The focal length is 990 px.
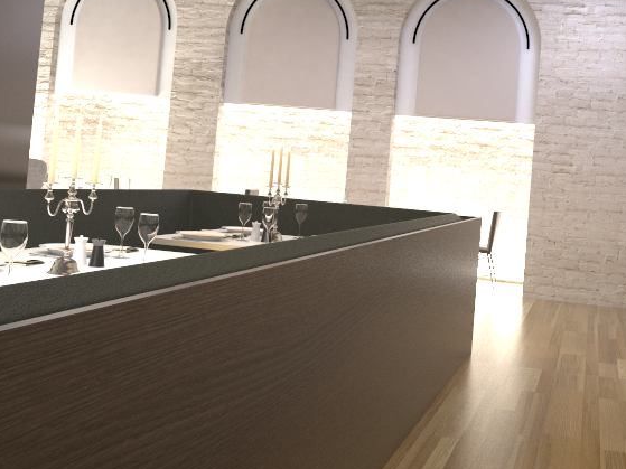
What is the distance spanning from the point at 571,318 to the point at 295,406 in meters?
7.10

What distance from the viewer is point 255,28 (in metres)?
11.8

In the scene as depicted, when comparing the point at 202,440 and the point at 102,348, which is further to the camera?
the point at 202,440

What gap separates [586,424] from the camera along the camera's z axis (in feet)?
17.4

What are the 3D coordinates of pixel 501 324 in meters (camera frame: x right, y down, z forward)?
(1.67, 0.79, 8.81)

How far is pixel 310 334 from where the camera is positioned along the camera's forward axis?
9.82 ft

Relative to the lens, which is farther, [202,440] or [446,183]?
[446,183]

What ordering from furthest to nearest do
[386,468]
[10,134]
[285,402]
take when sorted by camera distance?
[10,134] > [386,468] > [285,402]

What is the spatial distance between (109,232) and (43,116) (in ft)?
21.8

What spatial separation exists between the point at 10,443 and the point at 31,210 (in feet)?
13.8

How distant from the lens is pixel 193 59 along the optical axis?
39.2 feet

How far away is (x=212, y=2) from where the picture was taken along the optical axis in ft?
38.9

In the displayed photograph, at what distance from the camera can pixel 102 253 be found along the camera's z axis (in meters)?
4.23

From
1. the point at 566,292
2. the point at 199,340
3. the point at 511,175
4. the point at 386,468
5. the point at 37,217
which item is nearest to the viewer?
the point at 199,340

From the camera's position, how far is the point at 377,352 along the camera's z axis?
3.98 m

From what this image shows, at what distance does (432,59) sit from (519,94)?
42.1 inches

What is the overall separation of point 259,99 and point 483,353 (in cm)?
552

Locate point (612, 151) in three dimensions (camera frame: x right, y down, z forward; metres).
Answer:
(3.28, -0.90, 10.65)

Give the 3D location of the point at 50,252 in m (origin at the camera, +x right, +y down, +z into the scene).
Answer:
(-1.17, 0.07, 4.58)

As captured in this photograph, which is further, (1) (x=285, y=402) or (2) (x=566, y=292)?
(2) (x=566, y=292)

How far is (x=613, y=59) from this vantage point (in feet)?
34.8

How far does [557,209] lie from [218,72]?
4.30 m

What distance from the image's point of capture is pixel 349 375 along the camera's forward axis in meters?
3.55
